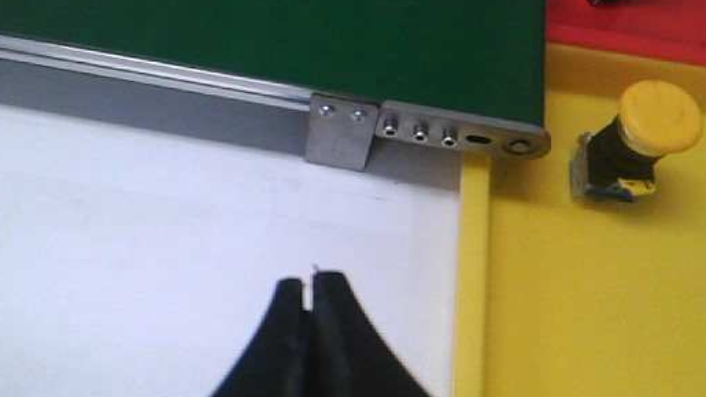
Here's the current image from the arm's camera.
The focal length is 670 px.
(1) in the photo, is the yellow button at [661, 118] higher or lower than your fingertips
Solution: Higher
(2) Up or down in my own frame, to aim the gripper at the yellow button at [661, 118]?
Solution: Down
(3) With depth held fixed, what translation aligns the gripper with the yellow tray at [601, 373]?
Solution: Right by 139 mm, then down by 148 mm
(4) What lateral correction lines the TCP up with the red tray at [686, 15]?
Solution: Right by 239 mm
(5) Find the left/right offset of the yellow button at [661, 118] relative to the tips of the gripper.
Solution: Right by 159 mm
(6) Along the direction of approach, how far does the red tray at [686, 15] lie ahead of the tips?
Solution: 343 mm
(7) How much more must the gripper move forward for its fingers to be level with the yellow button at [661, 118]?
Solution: 201 mm
